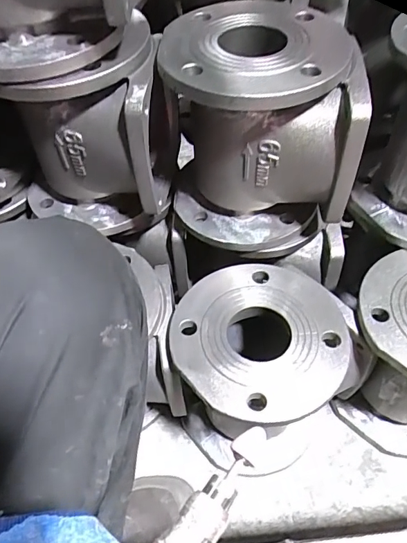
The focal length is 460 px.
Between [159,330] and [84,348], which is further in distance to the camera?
[159,330]

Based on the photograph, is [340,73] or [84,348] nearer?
[84,348]

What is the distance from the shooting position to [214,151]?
19.83 inches

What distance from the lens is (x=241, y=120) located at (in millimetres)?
428

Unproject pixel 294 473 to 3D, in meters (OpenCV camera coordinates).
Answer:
(0.112, 0.248, 0.563)

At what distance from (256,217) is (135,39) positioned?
0.735 feet

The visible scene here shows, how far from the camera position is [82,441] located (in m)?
0.236

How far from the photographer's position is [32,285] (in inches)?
8.69

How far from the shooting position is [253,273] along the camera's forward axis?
51.2cm

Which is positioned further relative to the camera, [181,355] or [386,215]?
[386,215]

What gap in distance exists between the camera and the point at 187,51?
41.1cm

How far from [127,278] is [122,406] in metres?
0.067

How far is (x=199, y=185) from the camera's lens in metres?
0.557

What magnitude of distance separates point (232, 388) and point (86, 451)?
213 mm

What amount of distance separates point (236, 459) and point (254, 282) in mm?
229

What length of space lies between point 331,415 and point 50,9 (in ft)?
1.803

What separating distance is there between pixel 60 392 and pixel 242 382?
0.244 meters

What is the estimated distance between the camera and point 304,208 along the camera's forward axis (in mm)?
538

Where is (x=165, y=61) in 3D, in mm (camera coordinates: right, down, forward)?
(-34, -186, 408)

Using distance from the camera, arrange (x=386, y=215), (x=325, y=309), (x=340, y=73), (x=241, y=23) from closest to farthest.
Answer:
(x=340, y=73), (x=241, y=23), (x=325, y=309), (x=386, y=215)

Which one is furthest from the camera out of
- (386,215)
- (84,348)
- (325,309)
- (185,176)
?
(185,176)

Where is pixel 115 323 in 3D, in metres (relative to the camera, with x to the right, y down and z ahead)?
(-0.045, 0.026, 0.234)

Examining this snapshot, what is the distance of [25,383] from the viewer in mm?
209
